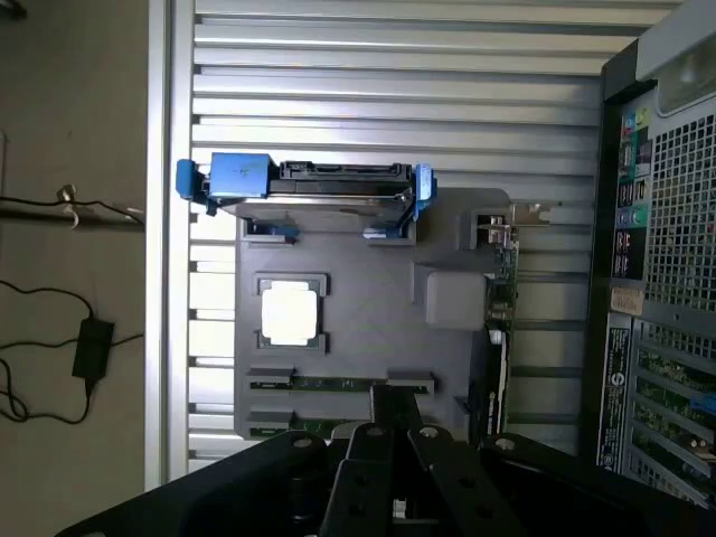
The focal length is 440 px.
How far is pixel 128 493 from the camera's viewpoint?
1.25 m

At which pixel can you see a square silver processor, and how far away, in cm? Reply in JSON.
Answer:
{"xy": [290, 312], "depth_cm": 34.1}

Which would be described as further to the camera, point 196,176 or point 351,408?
point 351,408

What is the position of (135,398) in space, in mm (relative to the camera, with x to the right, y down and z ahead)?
(-622, 352, 1229)

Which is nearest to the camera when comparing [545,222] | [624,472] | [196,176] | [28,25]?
[196,176]

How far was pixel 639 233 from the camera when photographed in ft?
1.00

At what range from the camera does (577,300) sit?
0.36 m

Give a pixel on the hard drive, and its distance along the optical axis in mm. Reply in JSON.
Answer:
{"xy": [335, 180], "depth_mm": 203}

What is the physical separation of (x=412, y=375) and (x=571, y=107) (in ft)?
0.81

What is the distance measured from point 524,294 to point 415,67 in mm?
204

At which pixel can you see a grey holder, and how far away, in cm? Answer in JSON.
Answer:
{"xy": [370, 324], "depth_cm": 35.3}

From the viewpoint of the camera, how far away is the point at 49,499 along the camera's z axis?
1.26 m

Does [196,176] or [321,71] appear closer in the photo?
[196,176]

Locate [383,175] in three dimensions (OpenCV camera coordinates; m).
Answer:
(0.012, -0.045, 0.202)

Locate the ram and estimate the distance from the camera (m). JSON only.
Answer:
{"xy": [330, 384], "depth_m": 0.355}

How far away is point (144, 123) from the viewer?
47.16 inches

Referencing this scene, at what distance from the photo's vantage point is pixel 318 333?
0.34m

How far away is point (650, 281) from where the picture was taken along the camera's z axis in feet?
0.95

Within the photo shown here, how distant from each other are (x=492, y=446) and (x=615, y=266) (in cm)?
28.5

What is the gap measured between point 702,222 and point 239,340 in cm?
32.3

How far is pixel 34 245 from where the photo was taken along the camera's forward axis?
121.8 centimetres
